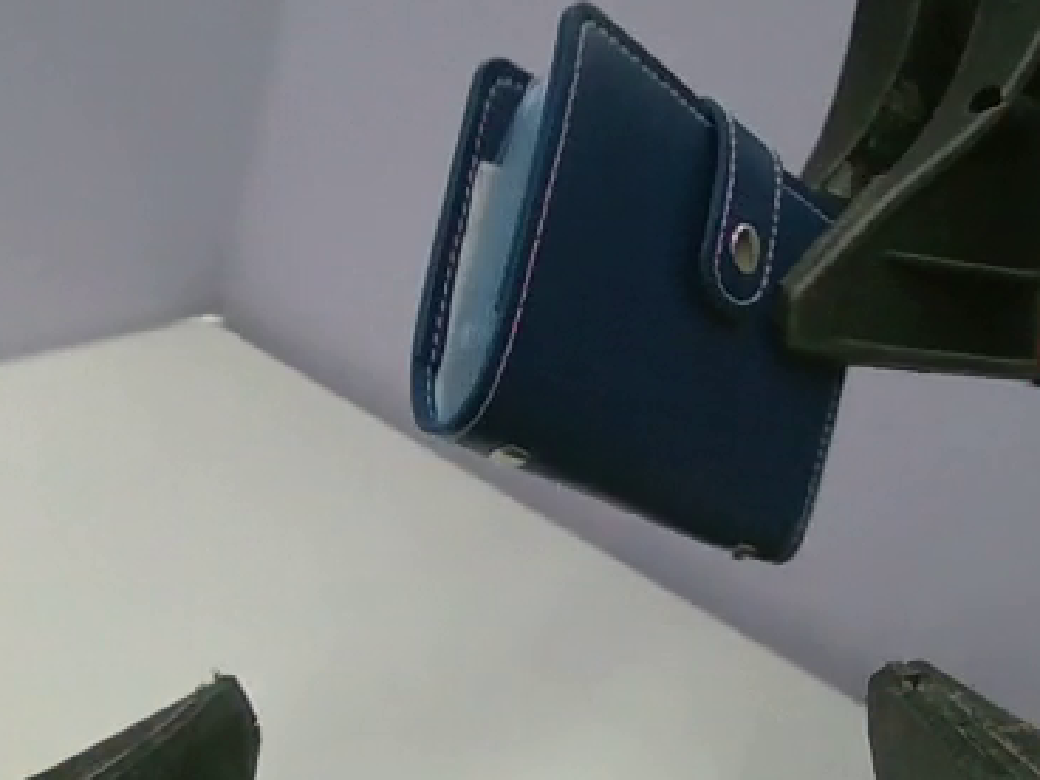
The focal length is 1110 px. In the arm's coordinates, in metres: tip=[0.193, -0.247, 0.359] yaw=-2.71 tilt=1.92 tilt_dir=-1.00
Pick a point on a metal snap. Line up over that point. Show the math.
Metal snap: pixel (747, 250)
Where the gripper would land: below the picture
Error right in the picture ≈ 0.020 m
Error up in the picture ≈ 0.103 m
Picture right, in the arm's axes = (cos(yaw), sin(yaw)) = (cos(-2.71), sin(-2.71)) = (-0.908, -0.418)
Picture up, in the arm's axes = (-sin(yaw), cos(yaw)) = (0.418, -0.908)
Move = error right * picture right + error up * picture up = 0.020 * (-0.908, -0.418) + 0.103 * (0.418, -0.908) = (0.025, -0.102) m
New position = tip + move = (0.193, -0.247) + (0.025, -0.102) = (0.218, -0.349) m
Length of the move = sqrt(0.025^2 + (-0.102)^2) = 0.105 m
Already lined up (within 0.02 m)? 0.105 >= 0.02, so no
